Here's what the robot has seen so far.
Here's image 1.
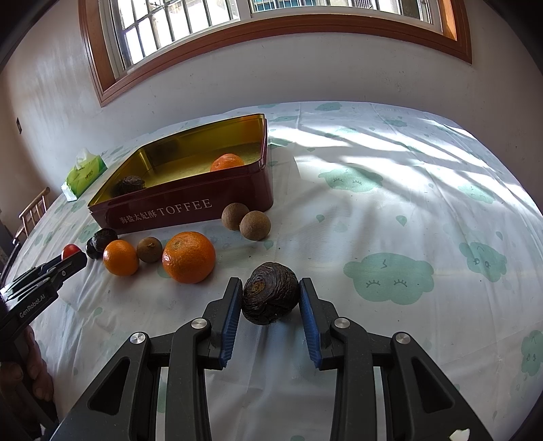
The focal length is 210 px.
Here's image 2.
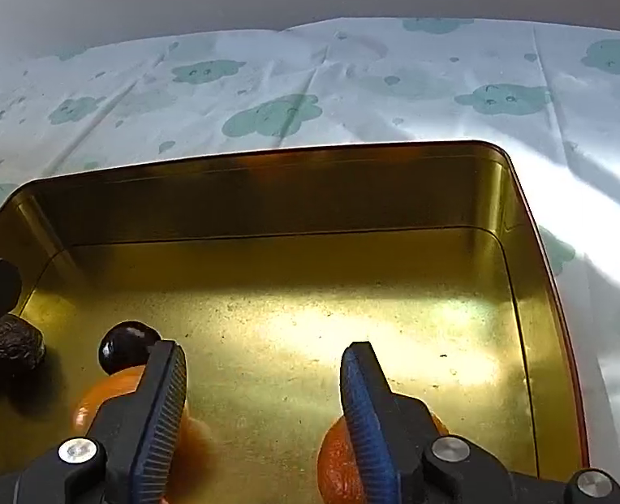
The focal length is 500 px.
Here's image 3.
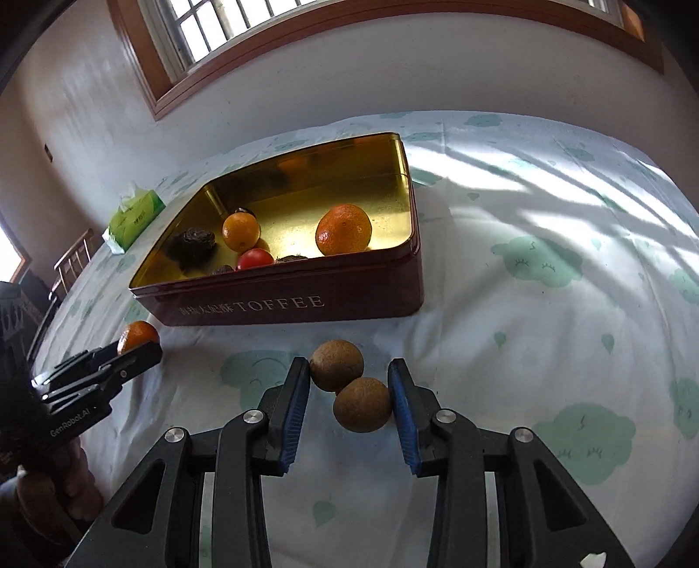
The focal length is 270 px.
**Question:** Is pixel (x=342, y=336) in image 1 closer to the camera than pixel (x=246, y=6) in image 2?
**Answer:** yep

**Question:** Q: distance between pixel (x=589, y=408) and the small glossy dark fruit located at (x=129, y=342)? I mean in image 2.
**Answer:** 17.3cm

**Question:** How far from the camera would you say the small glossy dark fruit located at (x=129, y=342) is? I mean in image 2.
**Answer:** 18.1cm

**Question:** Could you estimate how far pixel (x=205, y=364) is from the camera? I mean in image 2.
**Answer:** 19.5cm

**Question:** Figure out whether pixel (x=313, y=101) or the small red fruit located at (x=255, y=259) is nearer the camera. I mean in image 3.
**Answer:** the small red fruit located at (x=255, y=259)

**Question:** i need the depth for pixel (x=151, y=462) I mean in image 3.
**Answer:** 5.0cm

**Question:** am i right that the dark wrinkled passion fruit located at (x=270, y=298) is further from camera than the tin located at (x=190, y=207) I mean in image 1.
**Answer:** nope

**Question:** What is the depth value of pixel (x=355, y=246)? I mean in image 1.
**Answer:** 15.2cm

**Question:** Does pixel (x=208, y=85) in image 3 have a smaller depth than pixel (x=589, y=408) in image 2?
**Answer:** nope

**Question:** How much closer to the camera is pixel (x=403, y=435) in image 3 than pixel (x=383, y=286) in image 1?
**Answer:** 4.2cm

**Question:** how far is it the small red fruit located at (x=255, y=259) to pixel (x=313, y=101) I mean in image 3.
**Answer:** 57.0cm

